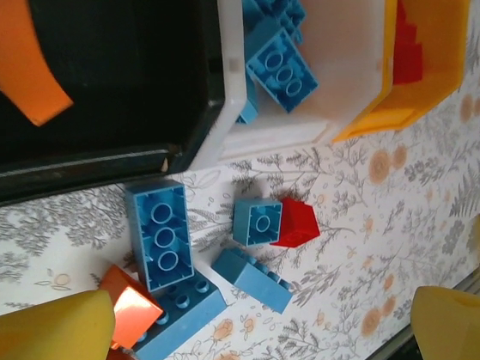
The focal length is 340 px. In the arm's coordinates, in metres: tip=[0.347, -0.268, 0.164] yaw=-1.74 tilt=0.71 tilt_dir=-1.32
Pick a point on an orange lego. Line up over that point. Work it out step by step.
Orange lego: at (16, 56)
Where the gripper would land: (115, 205)
Error right in the image ≈ -0.044 m
Error up in the image ≈ 0.079 m
Image right, in the arm's axes = (cos(yaw), sin(yaw)) = (cos(-1.74), sin(-1.74)) = (-0.168, -0.986)
Image up, in the arm's axes = (-sin(yaw), cos(yaw)) = (0.986, -0.168)
Move = error right * image right + error up * image up = -0.044 * (-0.168, -0.986) + 0.079 * (0.986, -0.168) = (0.085, 0.030) m
Goal = tip + move = (0.347, -0.268) + (0.085, 0.030) = (0.432, -0.238) m
Distance to move = sqrt(0.085^2 + 0.030^2) = 0.090 m
Already lined up (within 0.02 m)? 0.090 >= 0.02, so no
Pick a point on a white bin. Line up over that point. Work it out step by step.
White bin: at (229, 69)
Where the gripper would land: (115, 205)
Error right in the image ≈ 0.033 m
Error up in the image ≈ 0.074 m
Image right, in the arm's axes = (cos(yaw), sin(yaw)) = (cos(-1.74), sin(-1.74)) = (-0.168, -0.986)
Image up, in the arm's axes = (-sin(yaw), cos(yaw)) = (0.986, -0.168)
Move = error right * image right + error up * image up = 0.033 * (-0.168, -0.986) + 0.074 * (0.986, -0.168) = (0.067, -0.045) m
Goal = tip + move = (0.347, -0.268) + (0.067, -0.045) = (0.414, -0.313) m
Distance to move = sqrt(0.067^2 + (-0.045)^2) = 0.081 m
Already lined up (within 0.02 m)? 0.081 >= 0.02, so no
